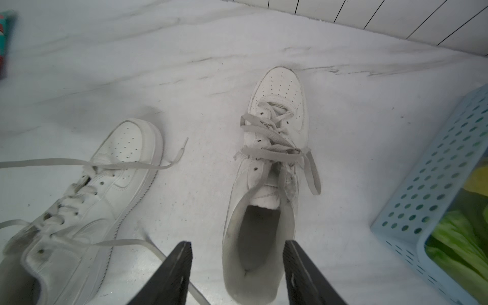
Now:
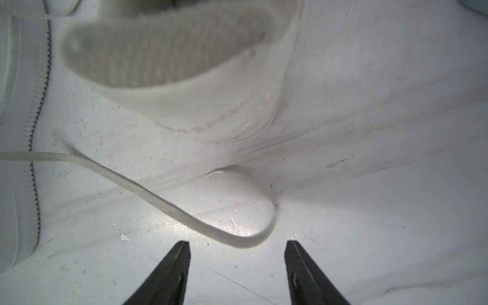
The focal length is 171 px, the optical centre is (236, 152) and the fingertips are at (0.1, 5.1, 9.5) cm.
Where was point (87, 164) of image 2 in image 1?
[153, 249]
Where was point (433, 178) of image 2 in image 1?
out of view
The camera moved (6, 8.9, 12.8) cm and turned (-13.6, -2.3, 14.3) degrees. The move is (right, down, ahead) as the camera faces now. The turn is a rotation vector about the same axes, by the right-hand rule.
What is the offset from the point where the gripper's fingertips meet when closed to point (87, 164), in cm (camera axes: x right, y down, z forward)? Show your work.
Same point in image 1: (153, 249)
Lens distortion: small
Corrected for the turn = (153, 249) rotated by (13.6, 2.3, -14.3) degrees = (188, 214)
Parallax in x = 188 - 87 = 101 px
Pixels from centre = 188 - 236 = -48 px
Depth = (focal length · move right - pixels from centre · move ahead) / parallax = (171 · 6 - (-48) · 12.8) / 101 = (1026 - (-614.4)) / 101 = 1640.4 / 101 = 16.2 cm
Right of the camera = (x - centre x) · depth / focal length = (87 - 236) · 16.2 / 171 = -14.1 cm
Down from the camera = (y - centre y) · depth / focal length = (164 - 152) · 16.2 / 171 = 1.1 cm
Offset = (right, down, depth) - fingertips = (-14.1, 1.1, 16.2) - (0.1, 5.1, 9.5) = (-14.2, -4.0, 6.7) cm
Between the fingers? no
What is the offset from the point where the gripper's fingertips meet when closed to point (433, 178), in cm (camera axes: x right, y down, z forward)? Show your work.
Same point in image 1: out of view, so can't triangulate
Depth by eye ≈ 12.8 cm
Right of the camera ≈ 14.9 cm
Down from the camera ≈ 1.8 cm
Offset = (right, down, depth) - fingertips = (14.9, 1.8, 12.8) - (0.1, 5.1, 9.5) = (14.8, -3.3, 3.3) cm
Between the fingers? no
